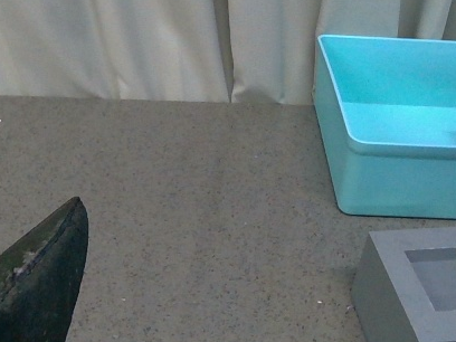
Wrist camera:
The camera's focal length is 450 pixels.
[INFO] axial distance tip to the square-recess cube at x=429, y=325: 10.0 centimeters
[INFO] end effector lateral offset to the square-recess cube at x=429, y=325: Right: 11.9 centimeters
